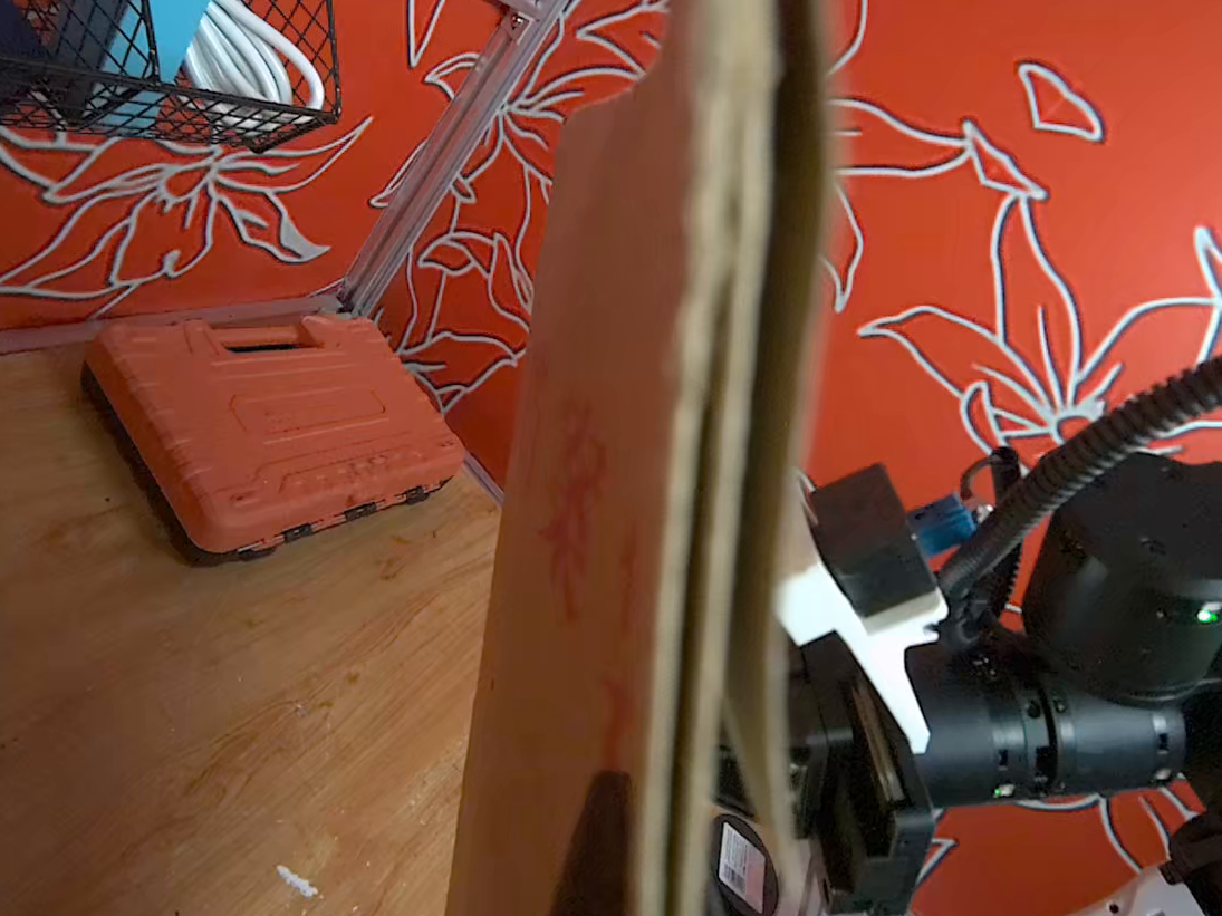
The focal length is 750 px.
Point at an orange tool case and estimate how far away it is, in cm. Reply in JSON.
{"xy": [281, 428], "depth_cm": 60.5}
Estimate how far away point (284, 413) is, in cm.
62.0
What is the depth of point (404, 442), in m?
0.693
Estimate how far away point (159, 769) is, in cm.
44.1
